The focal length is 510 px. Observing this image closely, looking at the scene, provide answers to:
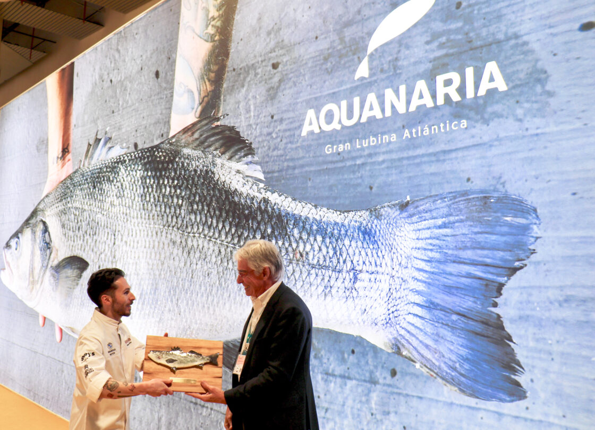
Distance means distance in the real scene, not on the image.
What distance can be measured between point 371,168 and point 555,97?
28.4 inches

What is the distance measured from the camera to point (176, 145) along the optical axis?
300cm

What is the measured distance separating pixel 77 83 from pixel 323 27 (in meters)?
2.60

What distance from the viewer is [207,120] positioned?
2.87 meters

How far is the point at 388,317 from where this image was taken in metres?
1.95

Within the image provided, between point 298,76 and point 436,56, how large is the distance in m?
0.73

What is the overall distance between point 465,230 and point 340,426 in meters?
0.97

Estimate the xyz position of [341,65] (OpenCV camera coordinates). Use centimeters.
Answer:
(19, -65, 224)

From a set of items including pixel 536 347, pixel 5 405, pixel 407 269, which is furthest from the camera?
pixel 5 405

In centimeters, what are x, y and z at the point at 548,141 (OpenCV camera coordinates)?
(80, -23, 162)

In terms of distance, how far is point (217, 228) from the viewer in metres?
2.68

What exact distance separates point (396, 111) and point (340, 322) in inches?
34.7

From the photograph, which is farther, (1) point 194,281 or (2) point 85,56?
(2) point 85,56

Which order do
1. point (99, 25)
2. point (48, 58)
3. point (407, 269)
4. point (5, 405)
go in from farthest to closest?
1. point (48, 58)
2. point (99, 25)
3. point (5, 405)
4. point (407, 269)

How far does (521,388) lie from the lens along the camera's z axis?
162 centimetres

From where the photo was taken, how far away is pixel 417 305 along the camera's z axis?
1878 mm

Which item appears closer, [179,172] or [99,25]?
[179,172]

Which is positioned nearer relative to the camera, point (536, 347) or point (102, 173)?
point (536, 347)

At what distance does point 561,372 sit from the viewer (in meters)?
1.54

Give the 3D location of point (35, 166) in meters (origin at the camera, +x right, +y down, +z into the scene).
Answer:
(-2.38, -0.44, 4.64)

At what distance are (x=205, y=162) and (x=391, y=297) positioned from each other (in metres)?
1.37

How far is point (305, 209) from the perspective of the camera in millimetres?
2281

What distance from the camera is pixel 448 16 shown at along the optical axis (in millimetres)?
1896
